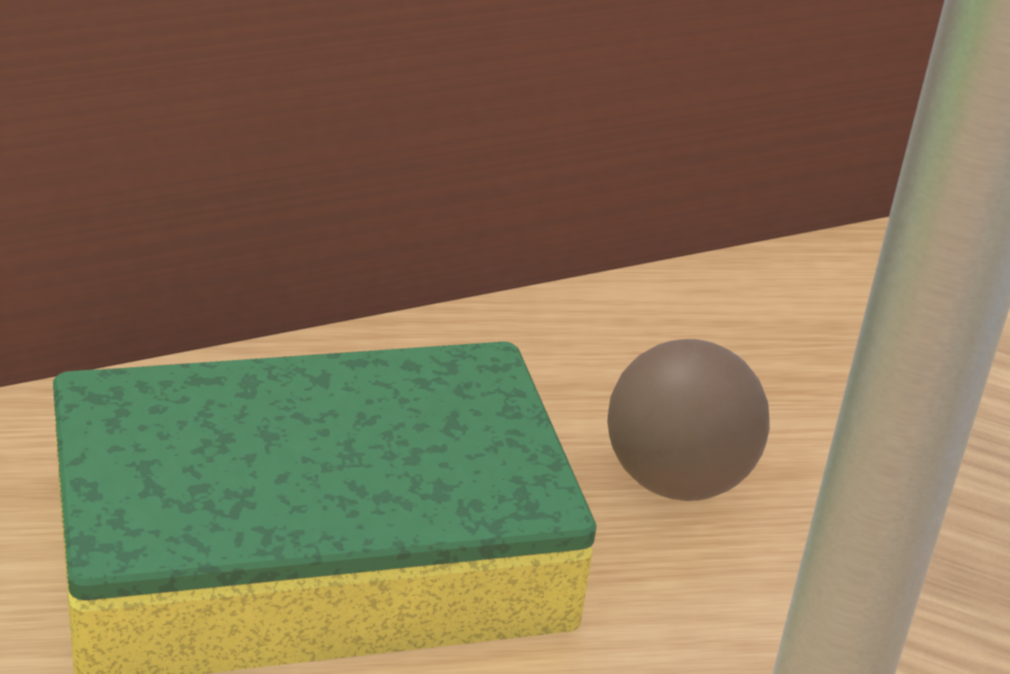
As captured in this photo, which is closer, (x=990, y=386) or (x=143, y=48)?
(x=143, y=48)

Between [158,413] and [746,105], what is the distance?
0.21 meters

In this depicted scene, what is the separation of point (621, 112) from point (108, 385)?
0.555 feet

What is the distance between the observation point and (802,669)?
0.899 feet

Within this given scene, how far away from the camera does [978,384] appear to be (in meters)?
0.24

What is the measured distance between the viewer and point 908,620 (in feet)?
0.88

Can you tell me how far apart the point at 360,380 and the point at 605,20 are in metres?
0.13

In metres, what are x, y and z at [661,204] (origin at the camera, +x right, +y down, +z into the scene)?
(0.046, -0.039, 0.516)

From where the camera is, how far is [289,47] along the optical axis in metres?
0.43

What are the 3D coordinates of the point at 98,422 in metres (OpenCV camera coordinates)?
(-0.091, 0.019, 0.389)

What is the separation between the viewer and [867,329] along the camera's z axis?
0.797ft

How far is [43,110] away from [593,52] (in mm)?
149

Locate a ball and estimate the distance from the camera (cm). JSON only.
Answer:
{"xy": [688, 420], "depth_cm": 41.1}

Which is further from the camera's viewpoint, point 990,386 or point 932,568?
point 990,386

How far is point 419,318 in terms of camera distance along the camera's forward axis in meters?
0.49

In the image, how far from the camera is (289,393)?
1.327ft

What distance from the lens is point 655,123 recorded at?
19.58 inches

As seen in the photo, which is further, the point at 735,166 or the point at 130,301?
the point at 735,166
